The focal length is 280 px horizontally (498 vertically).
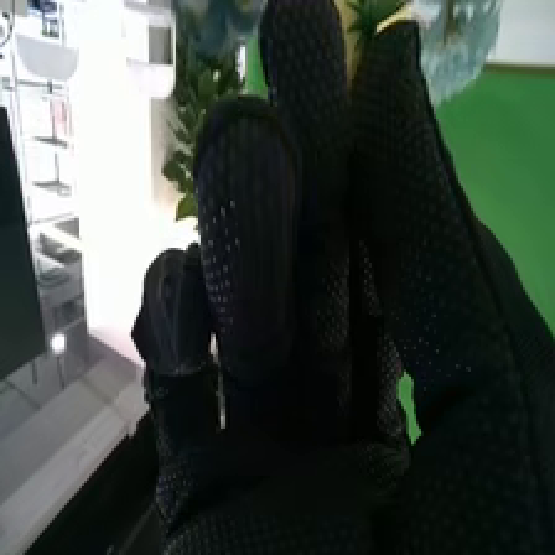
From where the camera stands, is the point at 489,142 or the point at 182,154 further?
the point at 182,154

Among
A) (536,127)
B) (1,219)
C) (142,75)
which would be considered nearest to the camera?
(1,219)

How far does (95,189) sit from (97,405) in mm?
1388

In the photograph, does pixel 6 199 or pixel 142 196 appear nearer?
pixel 6 199

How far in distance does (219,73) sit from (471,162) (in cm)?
229.8

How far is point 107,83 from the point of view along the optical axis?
106.74 inches

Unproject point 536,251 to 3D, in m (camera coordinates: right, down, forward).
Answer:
(0.897, -0.047, 0.971)

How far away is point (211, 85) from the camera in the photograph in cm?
268.7

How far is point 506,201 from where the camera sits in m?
0.985

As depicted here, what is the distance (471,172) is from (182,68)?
246.6cm

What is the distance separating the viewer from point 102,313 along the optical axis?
330.6cm

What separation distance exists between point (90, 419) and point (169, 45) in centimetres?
245.1

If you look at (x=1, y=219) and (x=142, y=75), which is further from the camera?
(x=142, y=75)

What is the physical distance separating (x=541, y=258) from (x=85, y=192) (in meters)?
3.730

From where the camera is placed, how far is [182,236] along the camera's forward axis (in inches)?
116.62

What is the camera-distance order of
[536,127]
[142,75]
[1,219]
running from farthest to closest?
[142,75] > [536,127] > [1,219]

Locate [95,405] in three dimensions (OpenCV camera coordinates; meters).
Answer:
(-2.139, 0.845, 3.212)

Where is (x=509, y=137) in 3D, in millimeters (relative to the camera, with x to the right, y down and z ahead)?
(790, -268, 956)

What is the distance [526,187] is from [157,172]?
2779mm

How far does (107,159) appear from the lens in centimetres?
287.9

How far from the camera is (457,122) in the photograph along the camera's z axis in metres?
1.024

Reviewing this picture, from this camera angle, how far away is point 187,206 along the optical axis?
2893mm

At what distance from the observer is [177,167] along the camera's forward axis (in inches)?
111.24
